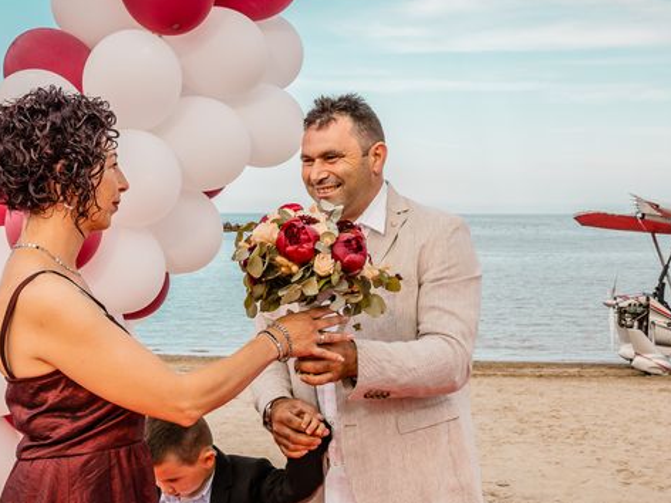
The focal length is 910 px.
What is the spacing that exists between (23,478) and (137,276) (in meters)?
1.56

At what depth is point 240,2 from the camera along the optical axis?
4.45 m

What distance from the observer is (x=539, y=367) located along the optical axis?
15795 millimetres

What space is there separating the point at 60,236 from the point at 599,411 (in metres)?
9.63

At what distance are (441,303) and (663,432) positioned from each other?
7.78 metres

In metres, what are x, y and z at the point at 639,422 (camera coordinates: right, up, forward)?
(3.50, -1.97, 10.28)

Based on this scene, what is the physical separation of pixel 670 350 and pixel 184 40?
12.3 meters

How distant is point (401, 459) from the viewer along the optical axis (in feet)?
9.80

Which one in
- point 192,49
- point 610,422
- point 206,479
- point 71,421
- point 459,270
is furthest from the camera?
point 610,422

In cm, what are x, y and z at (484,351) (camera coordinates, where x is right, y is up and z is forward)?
(325, -220, 1975)

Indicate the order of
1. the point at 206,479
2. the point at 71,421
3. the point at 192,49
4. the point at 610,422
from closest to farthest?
the point at 71,421 < the point at 206,479 < the point at 192,49 < the point at 610,422

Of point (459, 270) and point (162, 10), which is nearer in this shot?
point (459, 270)

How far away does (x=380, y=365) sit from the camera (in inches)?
107

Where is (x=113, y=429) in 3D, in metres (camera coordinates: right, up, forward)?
(-0.58, -0.47, 2.39)

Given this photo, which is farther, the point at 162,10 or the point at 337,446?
the point at 162,10

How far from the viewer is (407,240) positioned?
3025 mm

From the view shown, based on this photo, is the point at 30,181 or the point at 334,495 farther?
the point at 334,495

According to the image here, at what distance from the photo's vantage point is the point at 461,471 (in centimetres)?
302

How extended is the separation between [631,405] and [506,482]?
4143mm

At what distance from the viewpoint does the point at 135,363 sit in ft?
7.29

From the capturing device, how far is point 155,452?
11.2ft

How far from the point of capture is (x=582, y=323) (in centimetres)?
2483

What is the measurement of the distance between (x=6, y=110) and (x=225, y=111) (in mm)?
1891
